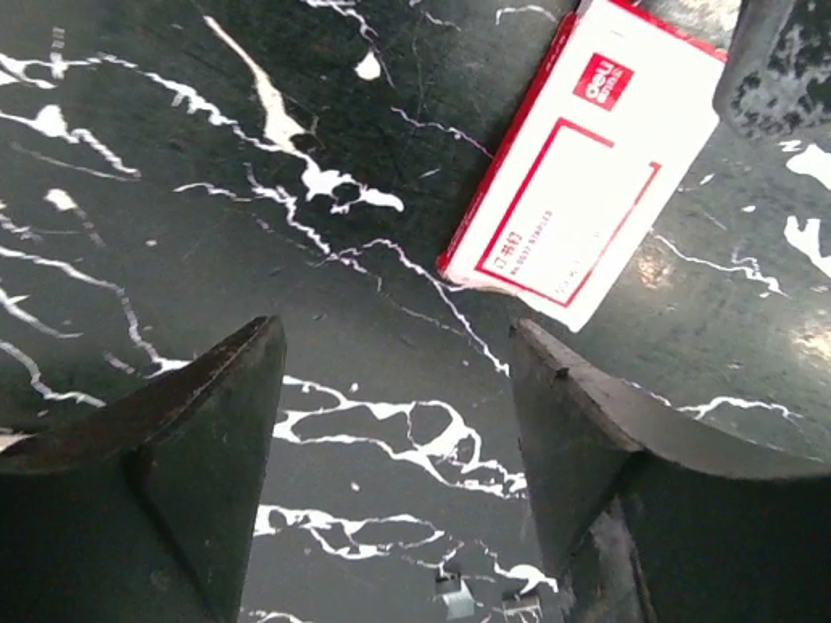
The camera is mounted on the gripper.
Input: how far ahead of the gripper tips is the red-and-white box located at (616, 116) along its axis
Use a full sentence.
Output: The forward distance from the fingertips along the tool axis to the red-and-white box located at (616, 116) is 31 mm.
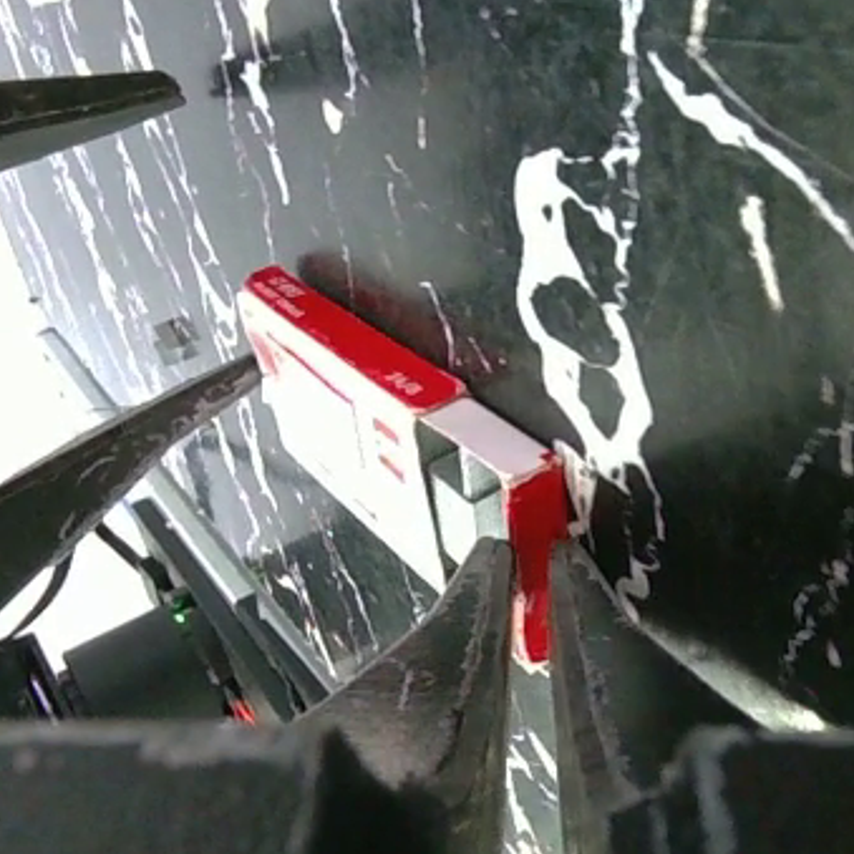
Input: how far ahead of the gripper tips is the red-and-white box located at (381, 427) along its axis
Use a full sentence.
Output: The forward distance from the fingertips along the tool axis to the red-and-white box located at (381, 427) is 24 mm.
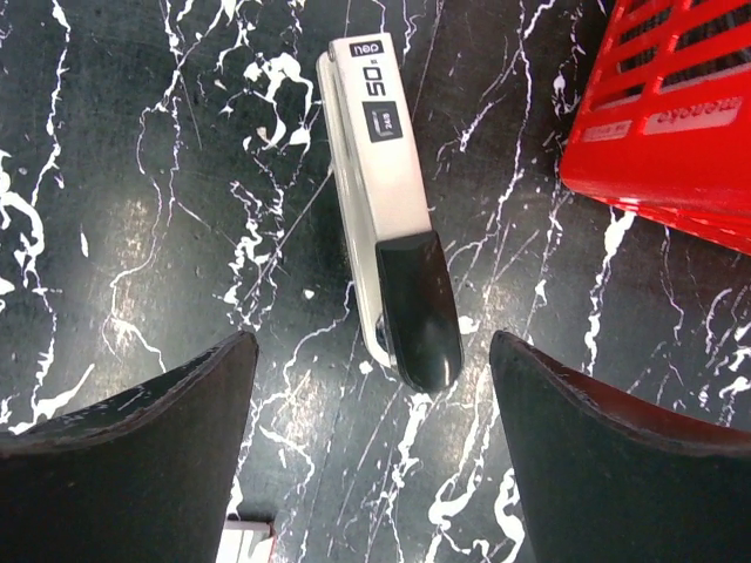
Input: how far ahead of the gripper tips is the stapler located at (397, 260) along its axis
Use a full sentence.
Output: The forward distance from the fingertips along the tool axis to the stapler located at (397, 260) is 38 mm.
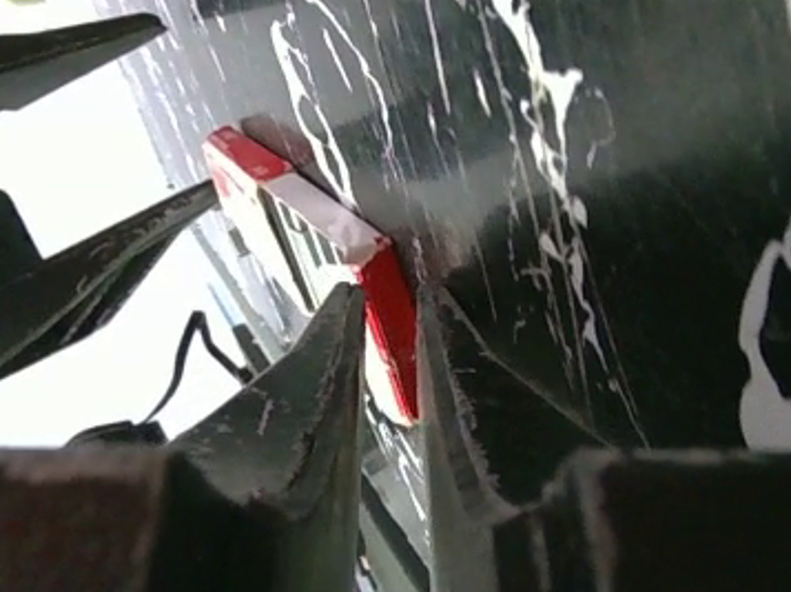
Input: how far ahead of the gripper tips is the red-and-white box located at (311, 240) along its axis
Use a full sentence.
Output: The forward distance from the fingertips along the tool axis to the red-and-white box located at (311, 240) is 33 mm.
